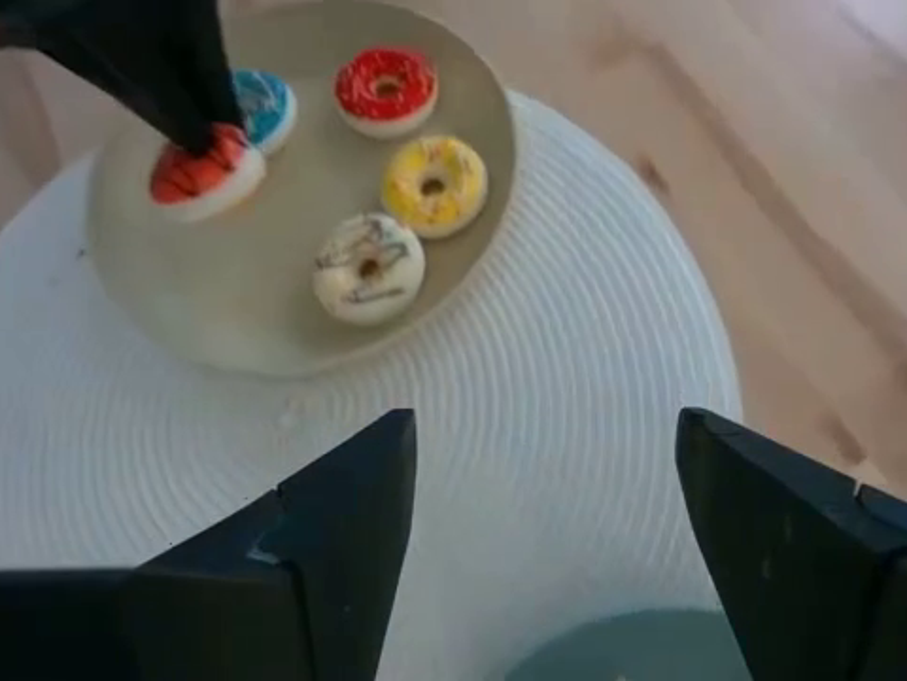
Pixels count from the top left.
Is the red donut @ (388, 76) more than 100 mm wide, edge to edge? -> No.
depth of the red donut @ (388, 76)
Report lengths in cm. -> Maybe 29.7 cm.
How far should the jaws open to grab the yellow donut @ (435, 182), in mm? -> Around 46 mm, I'd say.
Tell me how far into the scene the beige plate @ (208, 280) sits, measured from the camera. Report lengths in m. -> Approximately 0.283 m.
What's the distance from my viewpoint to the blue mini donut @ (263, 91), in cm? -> The depth is 29.5 cm.
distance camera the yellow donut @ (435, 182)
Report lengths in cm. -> It's roughly 28.5 cm from the lens.
